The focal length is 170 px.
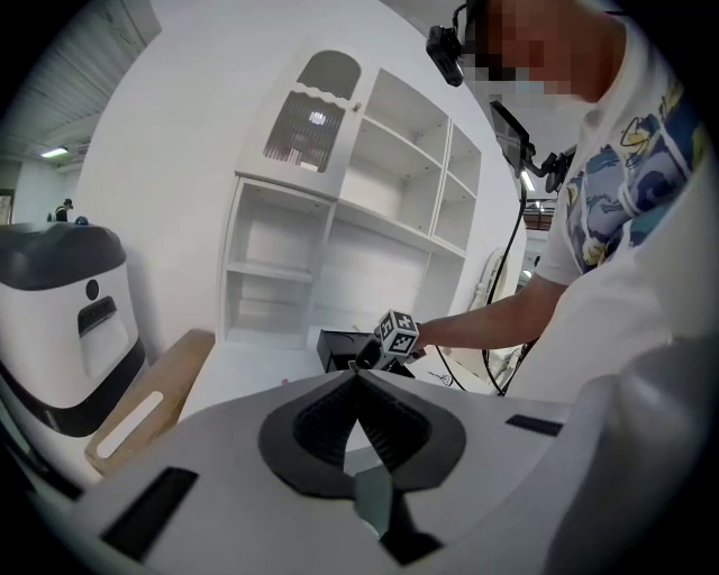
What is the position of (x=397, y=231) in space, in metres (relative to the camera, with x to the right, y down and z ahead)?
(0.167, -0.236, 0.670)

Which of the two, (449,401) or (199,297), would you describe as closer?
(449,401)

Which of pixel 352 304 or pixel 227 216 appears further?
pixel 352 304

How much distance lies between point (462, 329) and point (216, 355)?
62.9 centimetres

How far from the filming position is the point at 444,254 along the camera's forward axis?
847 millimetres

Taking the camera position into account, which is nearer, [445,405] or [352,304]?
[445,405]

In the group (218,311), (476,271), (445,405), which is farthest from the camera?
(476,271)

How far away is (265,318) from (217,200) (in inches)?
20.48

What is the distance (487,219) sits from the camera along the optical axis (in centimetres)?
114.2

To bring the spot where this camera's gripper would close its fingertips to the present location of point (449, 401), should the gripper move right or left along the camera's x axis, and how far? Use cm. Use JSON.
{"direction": "right", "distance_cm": 3.4}

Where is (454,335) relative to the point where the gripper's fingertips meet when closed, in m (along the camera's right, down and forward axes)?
(0.197, 0.044, 0.210)

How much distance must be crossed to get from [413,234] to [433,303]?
47.4 centimetres

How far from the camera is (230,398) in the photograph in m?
0.283

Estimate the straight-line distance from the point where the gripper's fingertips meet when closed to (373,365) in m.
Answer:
0.346

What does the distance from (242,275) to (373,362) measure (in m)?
0.577

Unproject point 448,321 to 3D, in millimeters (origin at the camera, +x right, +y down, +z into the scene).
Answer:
(200, 72, 338)

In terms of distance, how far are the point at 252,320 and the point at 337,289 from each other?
39.9cm

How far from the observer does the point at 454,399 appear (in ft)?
0.211

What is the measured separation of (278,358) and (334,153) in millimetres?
635

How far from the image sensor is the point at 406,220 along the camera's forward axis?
0.763m

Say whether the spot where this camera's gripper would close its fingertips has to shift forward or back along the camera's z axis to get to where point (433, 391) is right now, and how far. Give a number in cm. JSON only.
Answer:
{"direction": "back", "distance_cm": 3.5}

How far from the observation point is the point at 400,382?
89mm

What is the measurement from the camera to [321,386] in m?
0.083

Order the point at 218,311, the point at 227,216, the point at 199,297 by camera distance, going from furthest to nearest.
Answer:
the point at 199,297 → the point at 218,311 → the point at 227,216

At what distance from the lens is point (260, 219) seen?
0.587 m

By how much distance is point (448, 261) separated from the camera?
85.3 centimetres

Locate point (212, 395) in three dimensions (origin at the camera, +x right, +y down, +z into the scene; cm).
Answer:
(-31.4, 23.5, 26.6)
